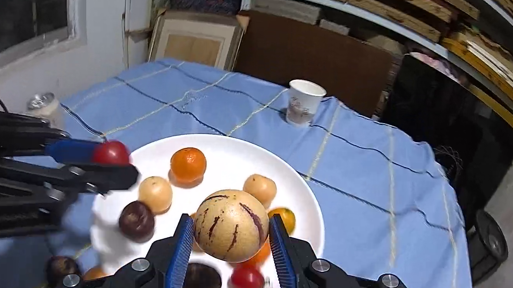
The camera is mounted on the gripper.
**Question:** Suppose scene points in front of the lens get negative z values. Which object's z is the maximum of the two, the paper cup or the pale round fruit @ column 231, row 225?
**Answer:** the pale round fruit

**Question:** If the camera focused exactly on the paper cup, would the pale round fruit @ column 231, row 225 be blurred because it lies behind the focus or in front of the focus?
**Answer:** in front of the focus

